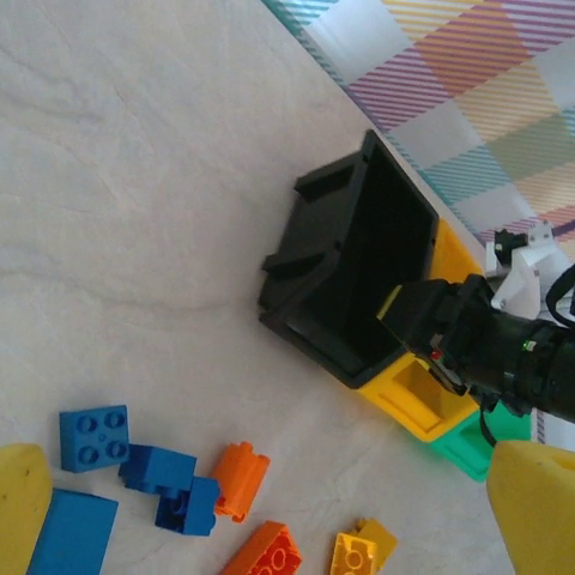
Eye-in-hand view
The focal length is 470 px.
Longest visible extent of the orange lego located at (238, 479), in cm?
Answer: 4.8
Would the orange lego located at (238, 479) make it through a 1.4 cm-wide passage?
Answer: No.
For a two-finger grasp, how wide is the blue lego located at (94, 436), in cm?
Answer: 3.5
In the actual world, the orange lego located at (238, 479) is how far from the blue lego located at (94, 436), in cm?
Answer: 9.8
